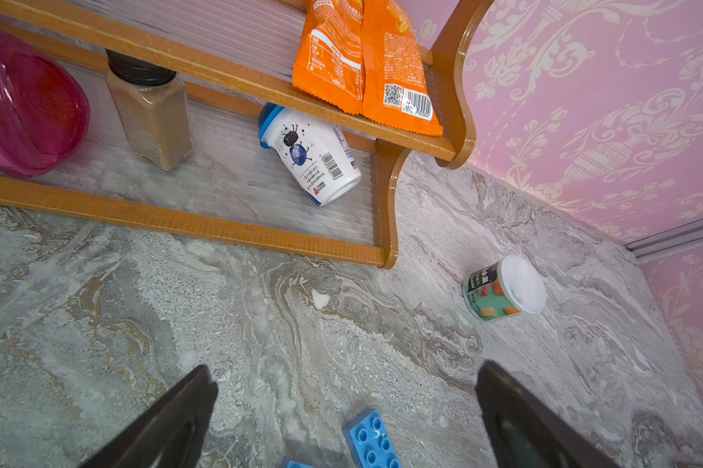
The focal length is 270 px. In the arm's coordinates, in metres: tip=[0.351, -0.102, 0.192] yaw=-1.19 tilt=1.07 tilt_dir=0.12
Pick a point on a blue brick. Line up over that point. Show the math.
Blue brick: at (371, 438)
Spot straight below the gripper: (259, 388)
Error right in the picture ≈ 0.096 m
Error up in the picture ≈ -0.035 m
Picture right, in the arm's axes = (cos(yaw), sin(yaw)) = (cos(-1.19), sin(-1.19)) = (0.372, -0.928)
Picture up, in the arm's axes = (-sin(yaw), cos(yaw)) = (0.928, 0.372)
Move = error right × picture right + error up × picture up = 0.096 × (0.372, -0.928) + (-0.035) × (0.928, 0.372) = (0.003, -0.102) m
Goal = tip + move = (0.351, -0.102) + (0.003, -0.102) = (0.354, -0.204) m
Distance to move = √(0.003² + (-0.102)²) = 0.102 m
Lined up to begin with (within 0.02 m)? 0.102 ≥ 0.02, so no
